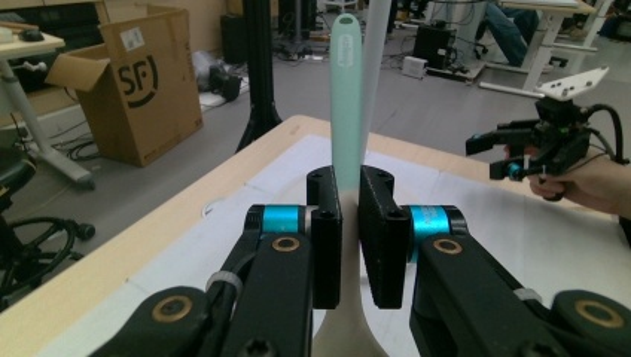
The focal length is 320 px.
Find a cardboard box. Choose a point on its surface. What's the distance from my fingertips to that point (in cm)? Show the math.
Where the fingertips would meet: pixel (343, 199), depth ≈ 11.4 cm
Cardboard box: pixel (130, 76), depth ≈ 144.2 cm
Forward = object depth - fingertip depth = 144.2 - 11.4 = 132.8 cm
Right of the fingertips ≈ -84.3 cm
Down from the fingertips ≈ -46.7 cm
Straight-line distance = √(forward² + right² + down²) = √(132.8² + (-84.3)² + (-46.7)²) = 164.1 cm
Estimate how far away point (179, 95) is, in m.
1.762
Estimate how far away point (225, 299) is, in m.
0.061
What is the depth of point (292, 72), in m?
3.033
